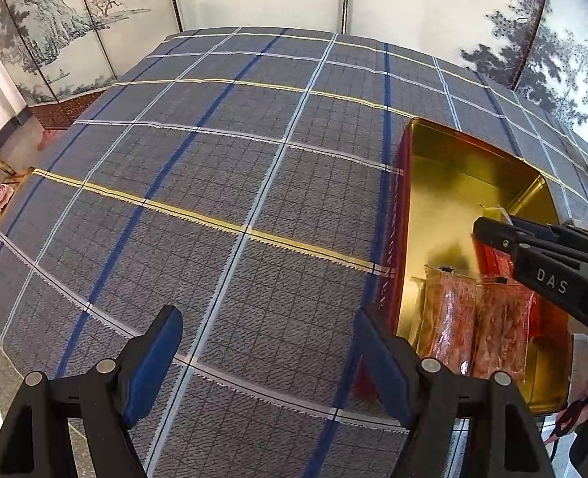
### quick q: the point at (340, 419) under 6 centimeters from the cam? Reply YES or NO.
NO

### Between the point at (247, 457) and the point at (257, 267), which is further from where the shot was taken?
the point at (257, 267)

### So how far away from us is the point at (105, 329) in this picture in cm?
17.1 centimeters

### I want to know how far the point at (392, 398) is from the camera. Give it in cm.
7.2 centimeters

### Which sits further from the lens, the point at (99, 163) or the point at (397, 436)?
the point at (99, 163)

